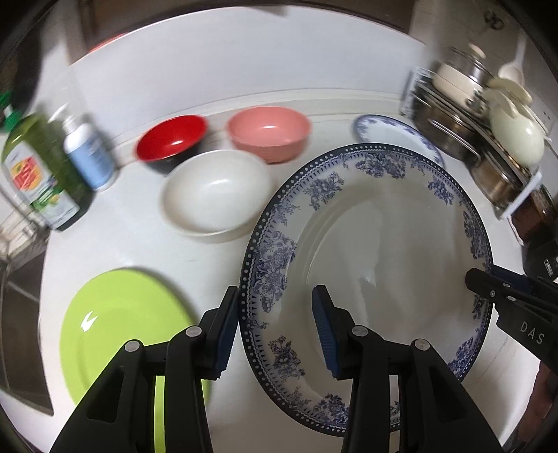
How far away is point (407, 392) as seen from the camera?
5.0 cm

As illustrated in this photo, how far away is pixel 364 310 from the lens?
0.12 meters

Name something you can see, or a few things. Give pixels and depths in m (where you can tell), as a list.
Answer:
- green bottle (37,177)
- large blue-and-white floral plate (376,251): 0.137 m
- blue-white spray bottle (88,153)
- red bowl (171,139): 0.298 m
- pink bowl (269,134): 0.325 m
- white bowl (217,193): 0.273 m

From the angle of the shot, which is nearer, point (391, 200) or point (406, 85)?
point (391, 200)

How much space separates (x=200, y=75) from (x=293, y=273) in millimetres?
347

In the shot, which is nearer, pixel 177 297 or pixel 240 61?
pixel 177 297

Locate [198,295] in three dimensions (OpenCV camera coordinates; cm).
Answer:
(-8.1, 6.1, 20.8)

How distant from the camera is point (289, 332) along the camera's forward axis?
0.373 feet

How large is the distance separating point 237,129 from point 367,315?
306 millimetres

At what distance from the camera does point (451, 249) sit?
135mm

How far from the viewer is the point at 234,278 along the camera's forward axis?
8.65 inches

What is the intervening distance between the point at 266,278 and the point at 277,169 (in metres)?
0.22

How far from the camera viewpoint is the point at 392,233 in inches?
5.52

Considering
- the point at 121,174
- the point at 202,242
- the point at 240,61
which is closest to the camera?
the point at 202,242

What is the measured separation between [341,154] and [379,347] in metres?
0.12

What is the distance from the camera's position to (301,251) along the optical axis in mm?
129

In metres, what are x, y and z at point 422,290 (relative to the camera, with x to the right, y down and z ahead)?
(0.109, 0.040, 0.129)

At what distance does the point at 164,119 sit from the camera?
0.996ft
